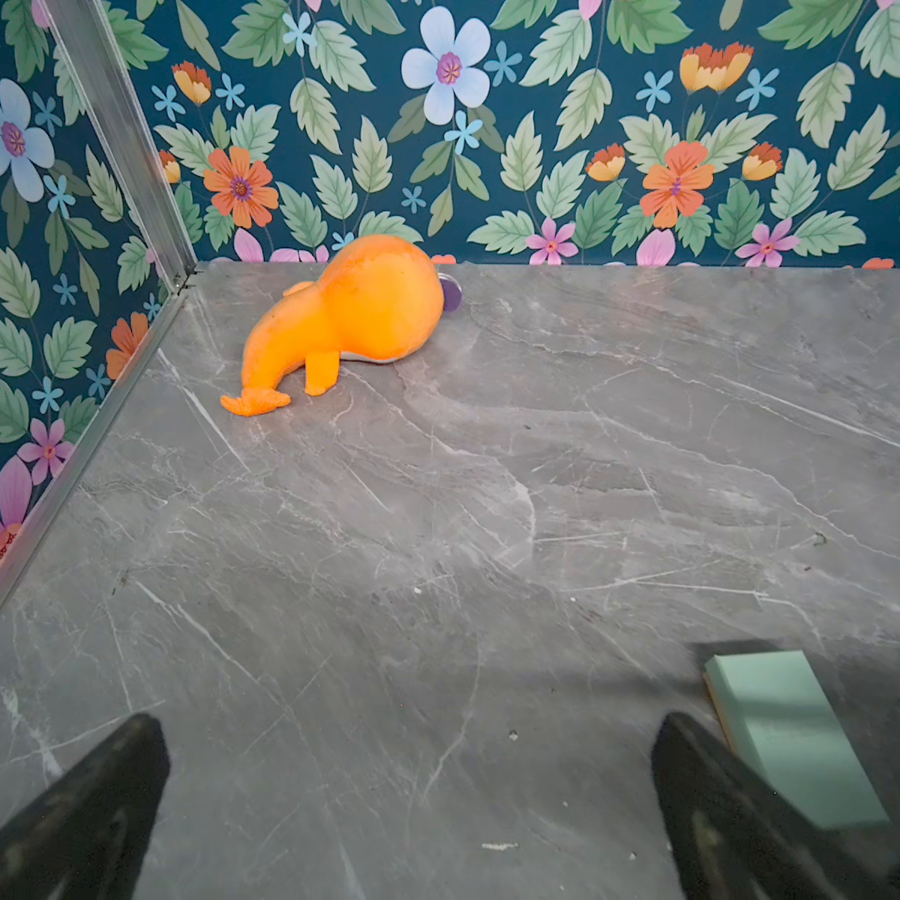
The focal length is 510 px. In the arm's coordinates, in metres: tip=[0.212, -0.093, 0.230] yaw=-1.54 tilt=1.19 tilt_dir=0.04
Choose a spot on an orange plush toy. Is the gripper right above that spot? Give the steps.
Orange plush toy: pixel (369, 310)
Spot straight below the gripper: (430, 859)
Gap right in the image ≈ -0.045 m
Gap up in the image ≈ 0.356 m
Image right, in the arm's axes = (cos(yaw), sin(yaw)) = (cos(-1.54), sin(-1.54)) = (0.031, -1.000)
Image up, in the arm's axes = (-sin(yaw), cos(yaw)) = (1.000, 0.031)
Move = gap right * image right + gap up * image up = -0.045 * (0.031, -1.000) + 0.356 * (1.000, 0.031) = (0.355, 0.056) m
New position = tip + move = (0.212, -0.093) + (0.355, 0.056) = (0.567, -0.037) m
Distance to move = sqrt(0.355^2 + 0.056^2) = 0.359 m
Lined up (within 0.02 m)? 0.359 >= 0.02, so no
